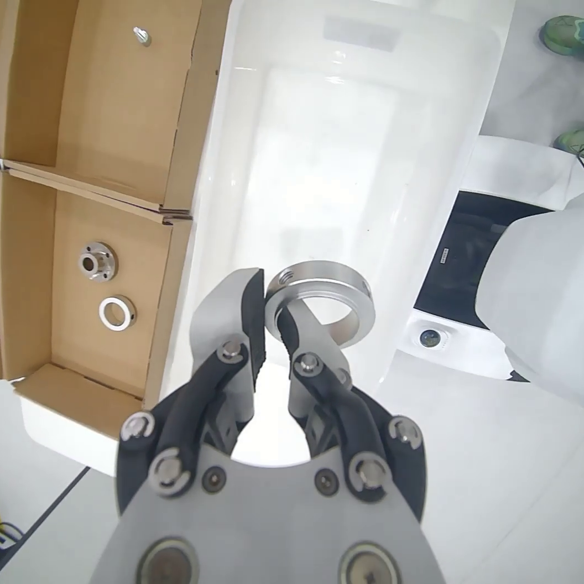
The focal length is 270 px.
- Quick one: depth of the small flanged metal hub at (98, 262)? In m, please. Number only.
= 0.345
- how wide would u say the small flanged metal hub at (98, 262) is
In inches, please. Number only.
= 1.9
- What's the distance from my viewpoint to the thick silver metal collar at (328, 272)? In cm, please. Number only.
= 11.7
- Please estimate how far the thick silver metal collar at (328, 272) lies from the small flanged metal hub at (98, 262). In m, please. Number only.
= 0.342
